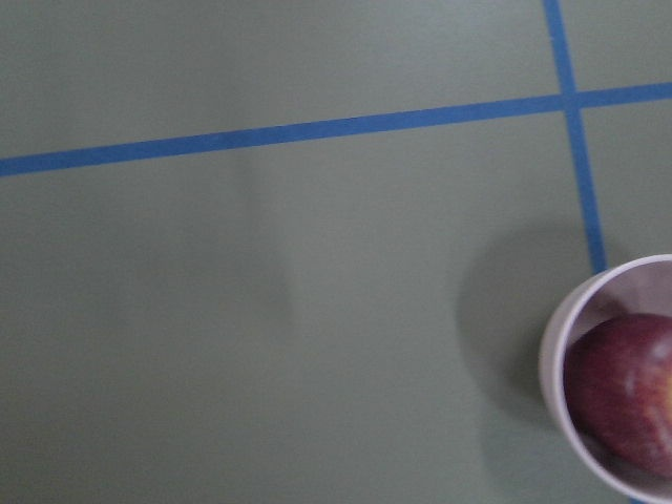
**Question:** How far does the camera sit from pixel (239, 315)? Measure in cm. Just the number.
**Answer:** 27.4

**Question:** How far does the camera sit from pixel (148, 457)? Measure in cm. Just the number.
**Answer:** 27.0

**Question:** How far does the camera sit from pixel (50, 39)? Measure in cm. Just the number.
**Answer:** 27.6

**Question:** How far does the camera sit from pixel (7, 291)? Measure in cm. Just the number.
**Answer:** 27.0

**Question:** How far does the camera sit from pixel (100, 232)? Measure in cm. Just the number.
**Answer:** 27.3

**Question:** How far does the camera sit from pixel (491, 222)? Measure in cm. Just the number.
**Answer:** 28.1

